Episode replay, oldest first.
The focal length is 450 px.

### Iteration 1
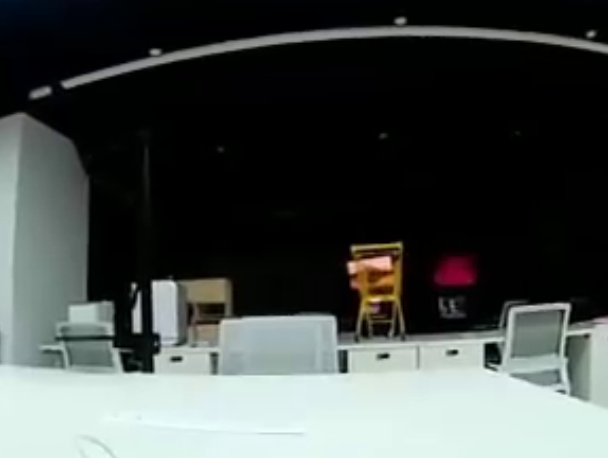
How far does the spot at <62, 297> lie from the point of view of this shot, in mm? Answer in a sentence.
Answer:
The camera sees the spot at <62, 297> at a depth of 3123 mm.
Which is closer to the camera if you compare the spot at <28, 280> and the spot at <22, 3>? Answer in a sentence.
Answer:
Between the spot at <22, 3> and the spot at <28, 280>, the nearer to the camera turns out to be the spot at <22, 3>.
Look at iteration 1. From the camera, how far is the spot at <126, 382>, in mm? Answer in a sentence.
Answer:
The estimated depth of the spot at <126, 382> from the camera is 961 mm.
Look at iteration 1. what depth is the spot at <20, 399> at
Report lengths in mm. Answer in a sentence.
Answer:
Along the camera's viewing axis, the spot at <20, 399> is 640 mm out.

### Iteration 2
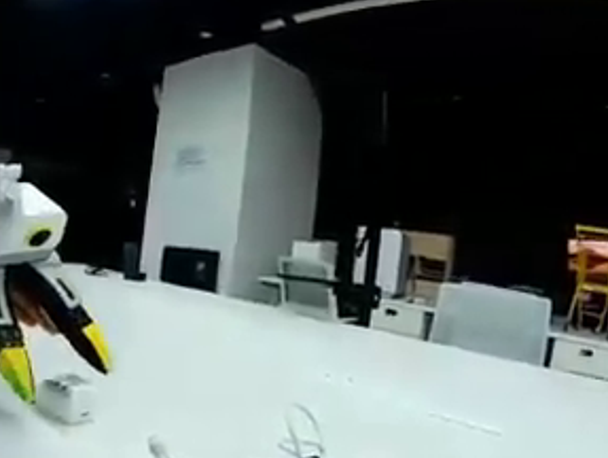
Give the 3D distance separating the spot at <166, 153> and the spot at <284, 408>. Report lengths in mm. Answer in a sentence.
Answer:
The segment joining the spot at <166, 153> and the spot at <284, 408> has a length of 3319 mm.

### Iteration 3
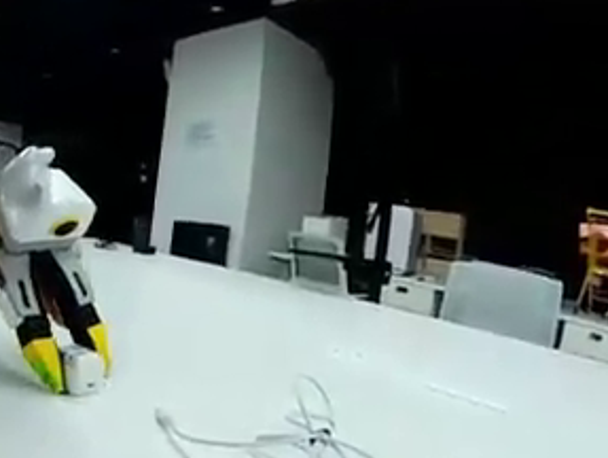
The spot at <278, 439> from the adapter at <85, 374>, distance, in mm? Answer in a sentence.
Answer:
The adapter at <85, 374> lies at a distance from the spot at <278, 439> of about 167 mm.
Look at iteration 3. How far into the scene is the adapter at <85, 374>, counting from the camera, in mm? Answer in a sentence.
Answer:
The distance between the lens and the adapter at <85, 374> is 320 mm.
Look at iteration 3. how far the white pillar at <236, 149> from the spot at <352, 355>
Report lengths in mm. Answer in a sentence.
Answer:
A straight line from the white pillar at <236, 149> to the spot at <352, 355> would be 2739 mm long.
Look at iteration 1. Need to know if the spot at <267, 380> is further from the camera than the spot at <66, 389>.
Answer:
yes
